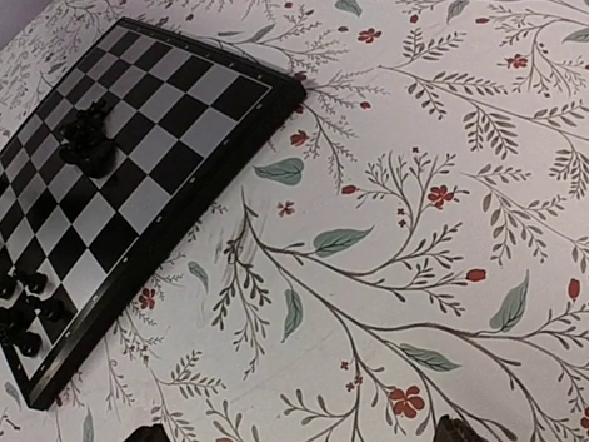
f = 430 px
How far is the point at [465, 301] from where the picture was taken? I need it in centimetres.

18.9 cm

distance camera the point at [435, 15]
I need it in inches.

10.9 in

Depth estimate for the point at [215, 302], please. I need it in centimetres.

23.3 cm

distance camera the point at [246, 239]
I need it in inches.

9.6 in

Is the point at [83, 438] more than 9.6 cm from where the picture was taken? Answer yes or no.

yes

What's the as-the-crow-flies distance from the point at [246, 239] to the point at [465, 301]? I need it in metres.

0.125 m

